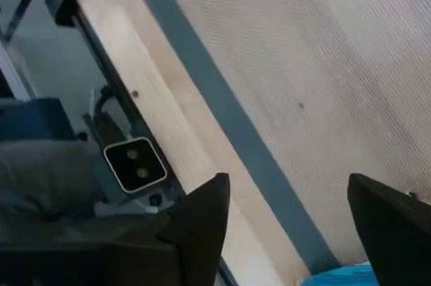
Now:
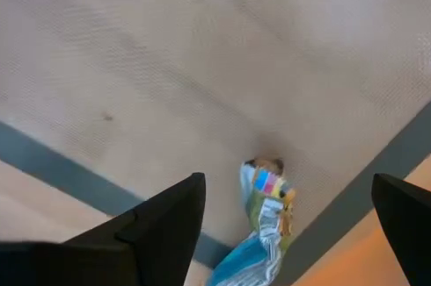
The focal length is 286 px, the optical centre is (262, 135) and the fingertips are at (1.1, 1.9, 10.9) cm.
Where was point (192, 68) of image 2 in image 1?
[388, 90]
